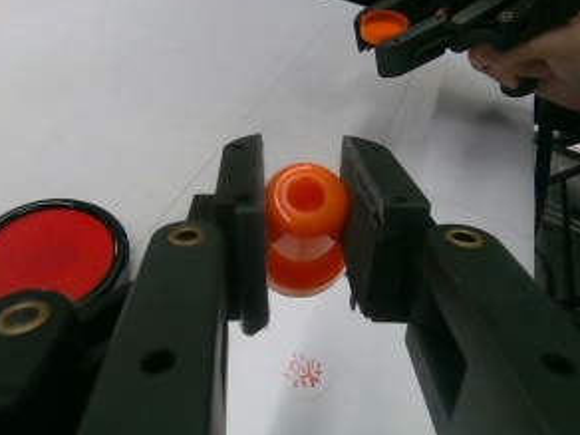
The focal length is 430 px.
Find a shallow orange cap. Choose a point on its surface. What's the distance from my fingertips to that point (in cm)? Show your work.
Where the fingertips would meet: at (291, 195), depth: about 10.8 cm
Shallow orange cap: at (384, 22), depth: about 25.8 cm
Forward = object depth - fingertip depth = 25.8 - 10.8 = 15.0 cm
Right of the fingertips: about 6.3 cm
Down from the fingertips: about -11.1 cm
Total distance = sqrt(forward^2 + right^2 + down^2) = sqrt(15.0^2 + 6.3^2 + (-11.1)^2) = 19.7 cm
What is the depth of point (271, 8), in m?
0.414
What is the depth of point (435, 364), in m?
0.072
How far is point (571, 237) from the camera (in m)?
1.285
